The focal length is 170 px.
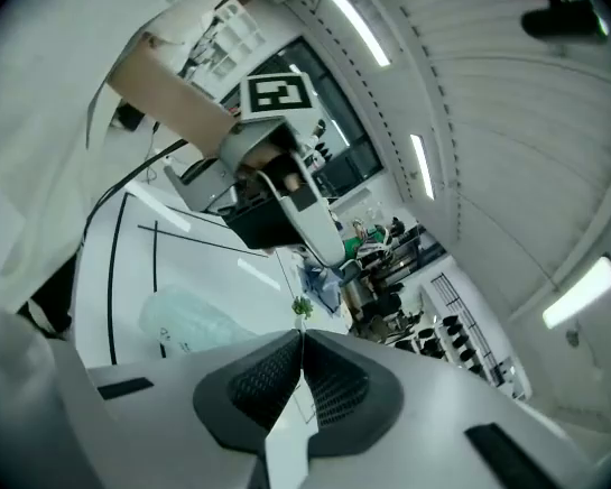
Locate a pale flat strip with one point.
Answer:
(288, 444)

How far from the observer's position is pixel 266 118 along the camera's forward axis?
0.11m

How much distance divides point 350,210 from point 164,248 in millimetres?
3937

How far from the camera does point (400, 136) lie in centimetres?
283.4

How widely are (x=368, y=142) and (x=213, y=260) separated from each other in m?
4.57

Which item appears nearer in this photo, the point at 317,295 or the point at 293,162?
the point at 293,162

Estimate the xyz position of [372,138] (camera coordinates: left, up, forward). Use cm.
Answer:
(-160.5, 253.6, 353.1)

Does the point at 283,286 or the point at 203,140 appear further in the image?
the point at 283,286

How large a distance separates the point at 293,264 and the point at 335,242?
0.92m

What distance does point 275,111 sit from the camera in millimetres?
115

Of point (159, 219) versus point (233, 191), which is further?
point (159, 219)

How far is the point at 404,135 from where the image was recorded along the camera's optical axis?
8.874 ft

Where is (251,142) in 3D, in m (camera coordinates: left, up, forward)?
(0.041, 0.077, 0.115)

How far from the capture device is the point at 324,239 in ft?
0.46

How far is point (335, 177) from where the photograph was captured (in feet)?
13.84

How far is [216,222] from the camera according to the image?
45.4 centimetres

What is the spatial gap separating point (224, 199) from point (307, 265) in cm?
101.4

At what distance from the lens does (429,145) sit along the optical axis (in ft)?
7.17
